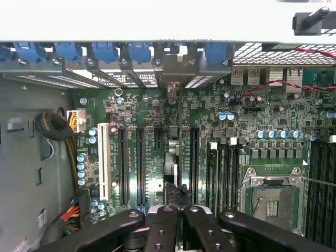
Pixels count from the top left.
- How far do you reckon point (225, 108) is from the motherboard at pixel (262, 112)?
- Roughly 4.4 centimetres in a straight line.
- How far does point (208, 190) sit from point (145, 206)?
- They're about 7.6 centimetres apart.
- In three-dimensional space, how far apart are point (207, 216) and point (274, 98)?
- That's roughly 18.8 centimetres.
